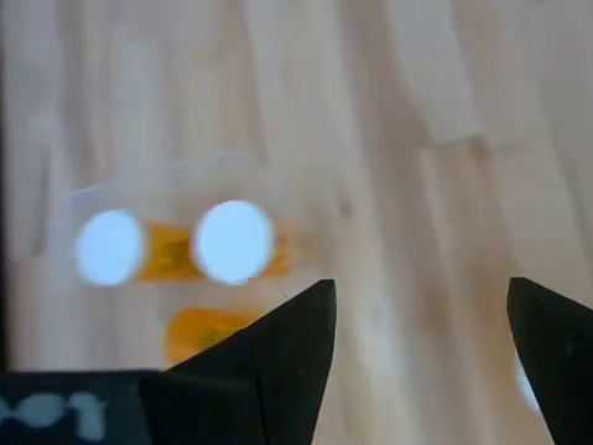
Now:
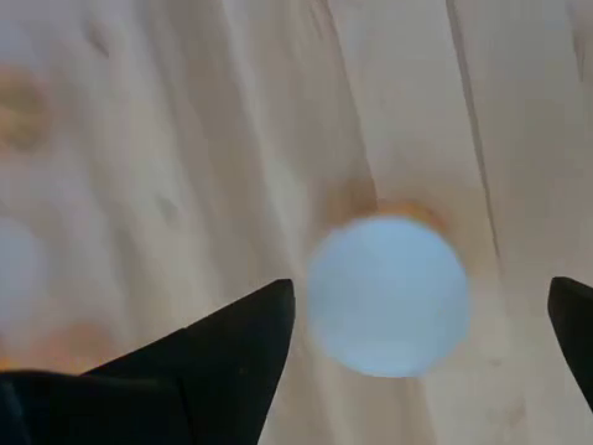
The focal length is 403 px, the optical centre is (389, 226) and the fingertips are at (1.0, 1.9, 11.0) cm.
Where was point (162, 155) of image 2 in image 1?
[378, 279]
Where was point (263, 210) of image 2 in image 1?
[444, 319]
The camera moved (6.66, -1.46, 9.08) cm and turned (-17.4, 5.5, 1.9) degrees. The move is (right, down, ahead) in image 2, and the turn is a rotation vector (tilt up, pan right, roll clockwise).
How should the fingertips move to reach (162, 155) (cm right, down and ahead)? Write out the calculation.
Match in image 1: (378, 279)
Lens distortion: small
Without the rotation = (378, 279) rotated by (17.4, -5.5, -1.9) degrees = (338, 156)
Disparity in x = 338 - 162 = 176 px
Pixels from centre = 338 - 389 = -51 px
Depth = (focal length · move right - pixels from centre · move ahead) / disparity = (403 · 6.66 - (-51) · 9.08) / 176 = (2683.98 - (-463.08)) / 176 = 3147.06 / 176 = 17.9 cm
Right of the camera = (x - centre x) · depth / focal length = (162 - 389) · 17.9 / 403 = -10.1 cm
Down from the camera = (y - centre y) · depth / focal length = (155 - 226) · 17.9 / 403 = -3.2 cm
From the fingertips = (right, down, depth) - fingertips = (-10.1, -3.2, 17.9) - (1.0, 1.9, 11.0) = (-11.1, -5.1, 6.9) cm
Would closing now pinch that exact spot? no
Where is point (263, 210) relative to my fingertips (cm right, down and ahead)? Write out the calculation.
Match in image 1: (444, 319)
Lens distortion: small
Without the rotation = (444, 319) rotated by (17.4, -5.5, -1.9) degrees = (405, 193)
Disparity in x = 405 - 263 = 142 px
Pixels from centre = 405 - 389 = 16 px
Depth = (focal length · move right - pixels from centre · move ahead) / disparity = (403 · 6.66 - 16 · 9.08) / 142 = (2683.98 - 145.28) / 142 = 2538.7 / 142 = 17.9 cm
Right of the camera = (x - centre x) · depth / focal length = (263 - 389) · 17.9 / 403 = -5.6 cm
Down from the camera = (y - centre y) · depth / focal length = (210 - 226) · 17.9 / 403 = -0.7 cm
From the fingertips = (right, down, depth) - fingertips = (-5.6, -0.7, 17.9) - (1.0, 1.9, 11.0) = (-6.6, -2.6, 6.9) cm
Would closing now pinch that exact spot? no
